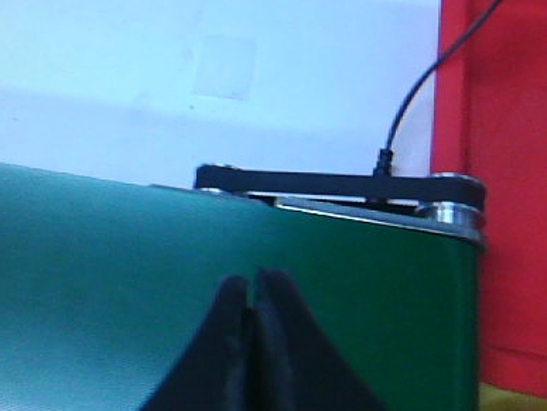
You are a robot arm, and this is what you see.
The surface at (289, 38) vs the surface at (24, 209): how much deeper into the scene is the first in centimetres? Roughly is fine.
Roughly 12 cm.
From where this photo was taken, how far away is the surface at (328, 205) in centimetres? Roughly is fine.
Roughly 26 cm.
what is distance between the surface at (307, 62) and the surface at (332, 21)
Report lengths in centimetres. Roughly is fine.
Roughly 3 cm.
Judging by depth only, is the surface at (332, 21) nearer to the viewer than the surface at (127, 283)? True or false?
False.
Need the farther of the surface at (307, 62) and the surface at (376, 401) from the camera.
The surface at (307, 62).
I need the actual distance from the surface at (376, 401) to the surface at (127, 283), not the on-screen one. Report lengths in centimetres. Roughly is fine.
Roughly 18 cm.
